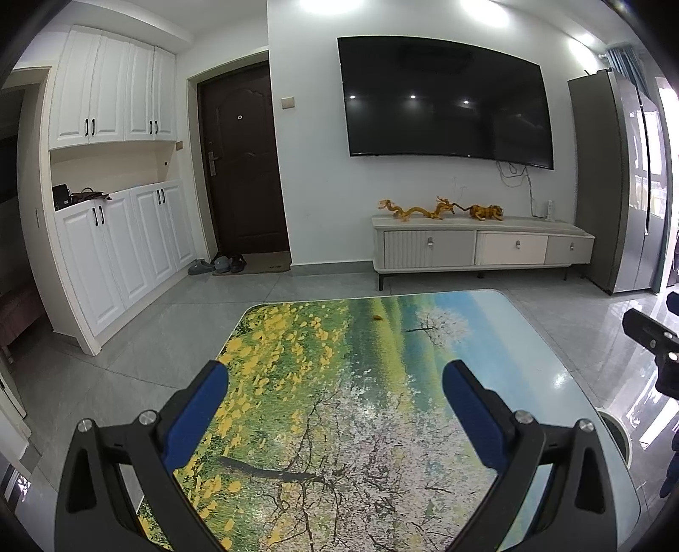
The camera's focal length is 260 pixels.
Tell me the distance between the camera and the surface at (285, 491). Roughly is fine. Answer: 20 cm.
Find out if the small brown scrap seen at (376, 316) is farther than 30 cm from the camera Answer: Yes.
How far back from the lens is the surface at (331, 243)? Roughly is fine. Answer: 182 cm.
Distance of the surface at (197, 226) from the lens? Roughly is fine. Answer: 224 cm.
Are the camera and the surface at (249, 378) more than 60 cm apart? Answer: No.
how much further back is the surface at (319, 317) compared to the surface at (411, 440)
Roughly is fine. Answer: 26 cm.
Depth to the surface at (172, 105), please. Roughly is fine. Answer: 166 cm.
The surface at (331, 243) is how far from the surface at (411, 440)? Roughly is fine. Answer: 164 cm.
